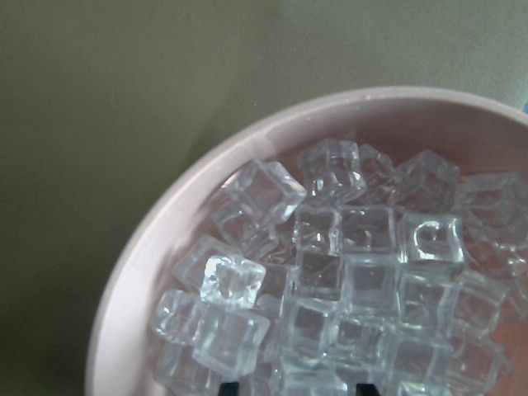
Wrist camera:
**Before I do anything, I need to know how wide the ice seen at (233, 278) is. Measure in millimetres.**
That'd be about 23 mm.

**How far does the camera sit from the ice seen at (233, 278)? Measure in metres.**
The ice seen at (233, 278) sits about 0.157 m away.

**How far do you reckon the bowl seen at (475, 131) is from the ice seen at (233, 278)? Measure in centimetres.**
It comes to 10.7 cm.

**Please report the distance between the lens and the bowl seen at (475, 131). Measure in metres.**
It's roughly 0.136 m from the lens.

